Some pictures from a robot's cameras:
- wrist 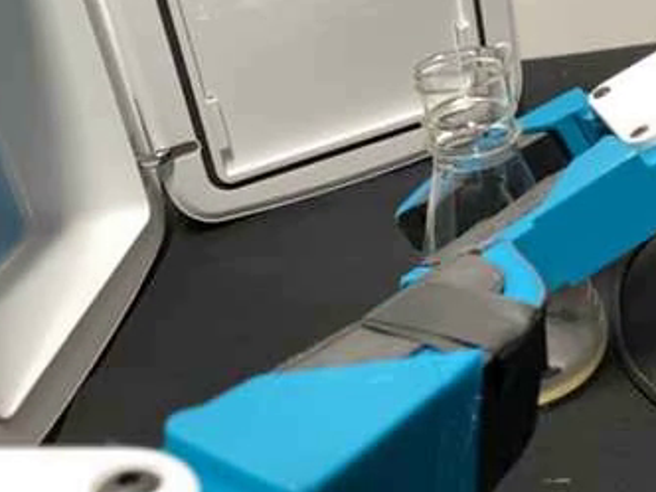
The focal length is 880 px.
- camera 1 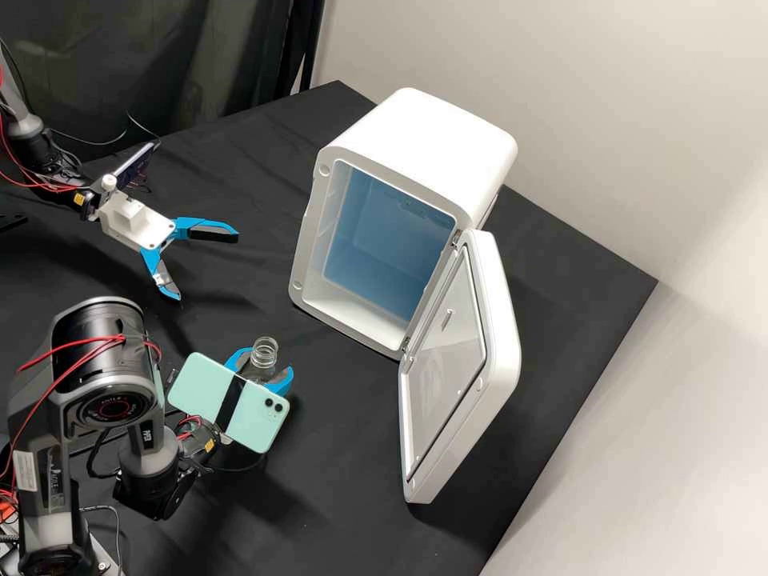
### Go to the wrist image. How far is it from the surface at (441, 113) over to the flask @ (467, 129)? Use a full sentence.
The estimated distance from the flask @ (467, 129) to the surface at (441, 113) is 1.1 cm.

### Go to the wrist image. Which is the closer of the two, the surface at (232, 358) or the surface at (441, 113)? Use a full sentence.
Between the surface at (232, 358) and the surface at (441, 113), the lens is nearest to the surface at (441, 113).

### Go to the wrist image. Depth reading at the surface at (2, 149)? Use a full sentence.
Relative to the camera, the surface at (2, 149) sits at a depth of 54.2 cm.

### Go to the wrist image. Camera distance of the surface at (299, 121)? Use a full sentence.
The distance from the camera to the surface at (299, 121) is 57.6 cm.

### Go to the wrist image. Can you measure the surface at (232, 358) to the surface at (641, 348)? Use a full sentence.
A straight line from the surface at (232, 358) to the surface at (641, 348) would be 18.7 cm long.

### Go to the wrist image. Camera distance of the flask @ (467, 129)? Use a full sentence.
The image puts the flask @ (467, 129) at a depth of 31.2 cm.

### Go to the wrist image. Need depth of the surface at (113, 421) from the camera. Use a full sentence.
The surface at (113, 421) appears at a camera distance of 40.5 cm.

